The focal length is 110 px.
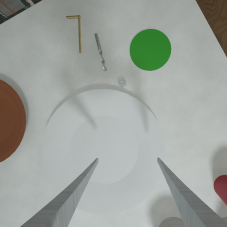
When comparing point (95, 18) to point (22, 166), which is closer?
point (95, 18)

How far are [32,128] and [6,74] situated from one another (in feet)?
0.461

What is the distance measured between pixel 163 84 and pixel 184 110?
7.1cm

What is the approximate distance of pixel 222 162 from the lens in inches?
7.75

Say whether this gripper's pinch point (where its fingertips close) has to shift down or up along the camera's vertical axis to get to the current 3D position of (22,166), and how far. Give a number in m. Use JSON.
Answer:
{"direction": "down", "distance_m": 0.047}

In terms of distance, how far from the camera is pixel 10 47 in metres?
0.282

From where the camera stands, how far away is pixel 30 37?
0.274m

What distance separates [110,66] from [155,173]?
244 millimetres

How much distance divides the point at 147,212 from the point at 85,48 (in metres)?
0.382

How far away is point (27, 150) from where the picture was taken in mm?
274

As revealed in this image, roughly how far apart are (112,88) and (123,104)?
0.149 ft

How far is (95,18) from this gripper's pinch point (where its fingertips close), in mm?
300

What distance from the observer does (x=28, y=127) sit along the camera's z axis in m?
0.274

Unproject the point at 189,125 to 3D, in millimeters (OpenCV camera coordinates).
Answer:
(162, 26, 209)

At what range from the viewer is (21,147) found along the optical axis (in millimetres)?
277

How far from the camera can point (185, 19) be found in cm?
21.2

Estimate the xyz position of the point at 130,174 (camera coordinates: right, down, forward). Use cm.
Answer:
(3.9, 12.9, 22.6)

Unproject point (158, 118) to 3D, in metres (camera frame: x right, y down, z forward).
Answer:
(0.099, 0.011, 0.221)

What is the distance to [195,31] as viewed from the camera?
8.17 inches

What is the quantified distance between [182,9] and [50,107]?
14.13 inches

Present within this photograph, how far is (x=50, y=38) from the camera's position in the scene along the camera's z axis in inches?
10.45
